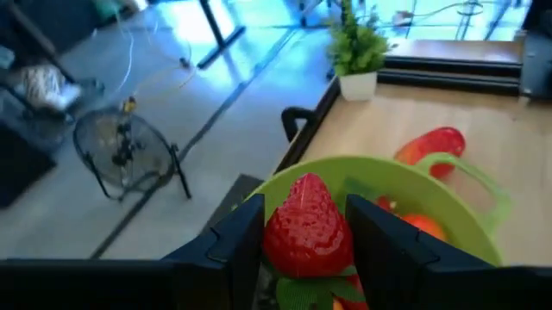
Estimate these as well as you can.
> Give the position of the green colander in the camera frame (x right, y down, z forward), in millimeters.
[90, 24, 173]
